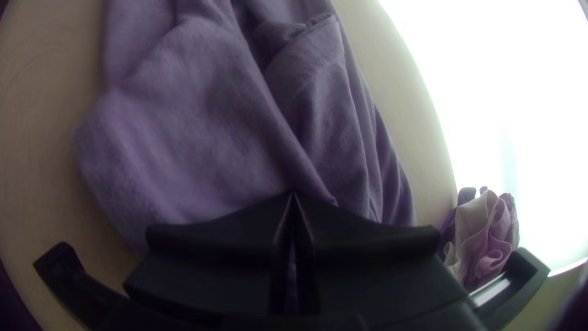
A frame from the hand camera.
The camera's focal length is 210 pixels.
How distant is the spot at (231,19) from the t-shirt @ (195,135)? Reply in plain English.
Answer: As the crow flies, the t-shirt @ (195,135) to the spot at (231,19) is 6.6 centimetres.
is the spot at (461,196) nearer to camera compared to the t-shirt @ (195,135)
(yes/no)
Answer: No.
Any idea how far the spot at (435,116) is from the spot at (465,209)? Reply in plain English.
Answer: A straight line from the spot at (435,116) to the spot at (465,209) would be 18.8 centimetres long.
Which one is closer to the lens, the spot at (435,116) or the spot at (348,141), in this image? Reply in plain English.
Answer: Comparing how far the spot at (435,116) and the spot at (348,141) are from the camera, the nearer is the spot at (348,141).
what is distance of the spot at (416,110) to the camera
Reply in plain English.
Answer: The camera is separated from the spot at (416,110) by 26.5 centimetres.
